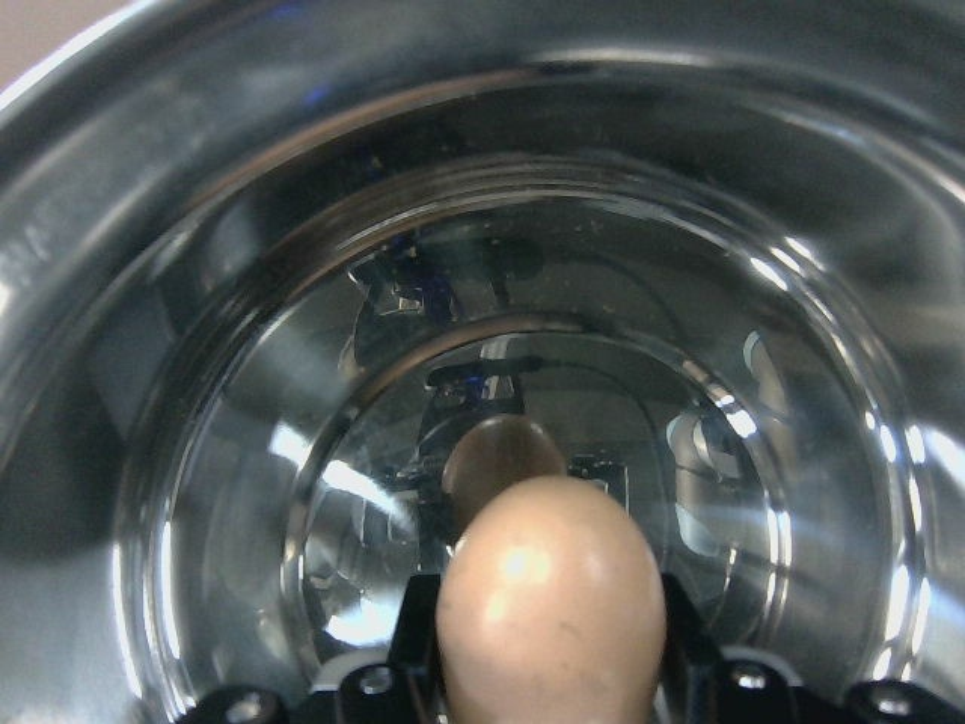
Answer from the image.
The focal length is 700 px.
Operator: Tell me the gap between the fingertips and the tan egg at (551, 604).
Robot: 2.2 inches.
